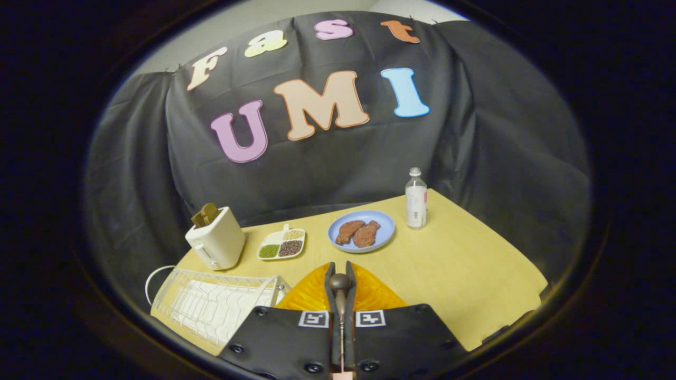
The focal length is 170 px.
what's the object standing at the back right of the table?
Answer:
a clear plastic bottle
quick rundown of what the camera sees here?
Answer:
A gripper is in the foreground at a light wood-look table holding a toaster, a wire rack, a divided dish, a plate of brown meat-like pieces and a bottle. Behind the table is a black cloth backdrop with colorful letters on it.
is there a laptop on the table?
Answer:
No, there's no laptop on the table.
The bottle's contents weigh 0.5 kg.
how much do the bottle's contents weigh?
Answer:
0.5 kg
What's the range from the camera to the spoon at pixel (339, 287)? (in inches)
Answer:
Looks like 3.6 in.
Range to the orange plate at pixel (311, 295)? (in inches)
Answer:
Roughly 3.3 in from the viewpoint.
